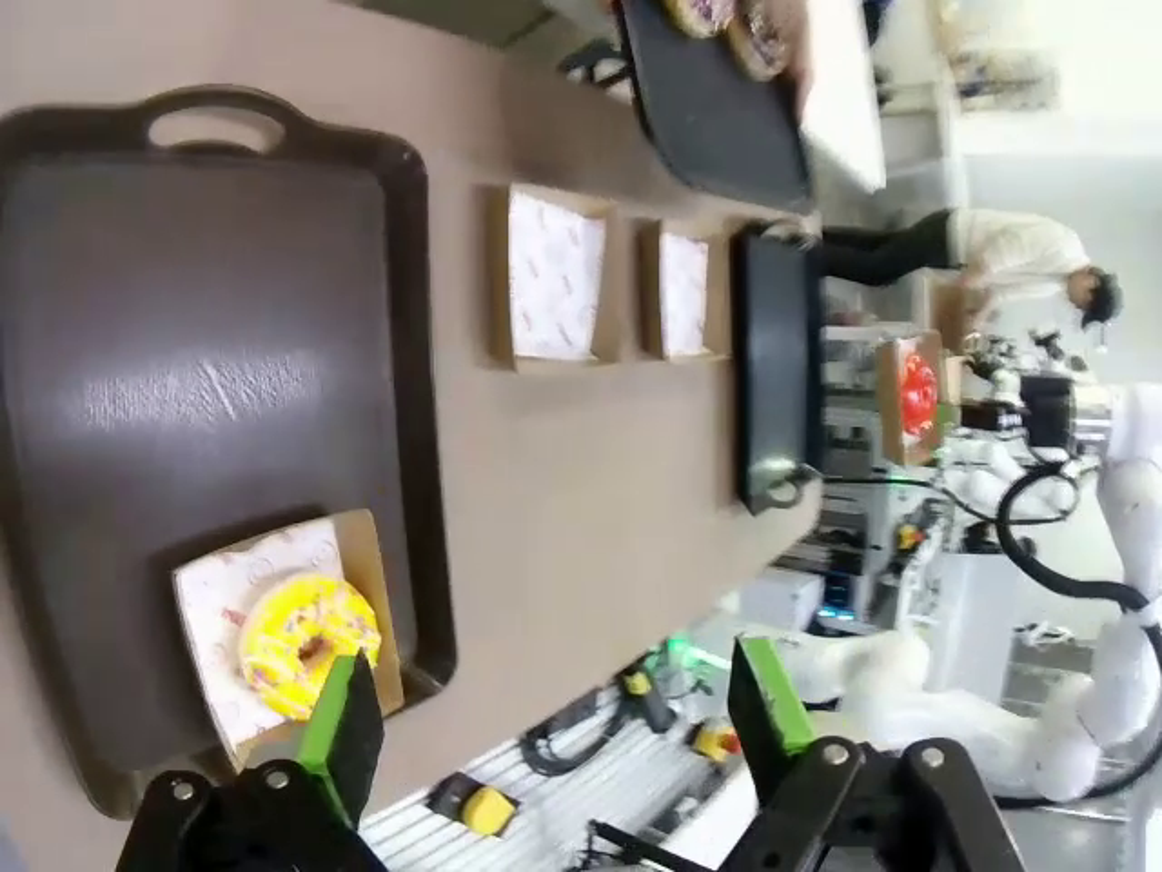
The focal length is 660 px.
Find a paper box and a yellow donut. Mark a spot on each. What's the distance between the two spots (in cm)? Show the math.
Paper box: at (683, 255), depth ≈ 71.2 cm
Yellow donut: at (313, 618), depth ≈ 36.5 cm
Gap across the image ≈ 42.6 cm
Depth gap = 71.2 - 36.5 = 34.7 cm
Distance = √(gap across the image² + depth gap²) = √(42.6² + 34.7²) = 54.9 cm
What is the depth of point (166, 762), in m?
0.322
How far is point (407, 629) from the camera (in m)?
0.463
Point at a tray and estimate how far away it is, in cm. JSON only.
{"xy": [215, 318], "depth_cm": 34.0}
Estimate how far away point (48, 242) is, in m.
0.256
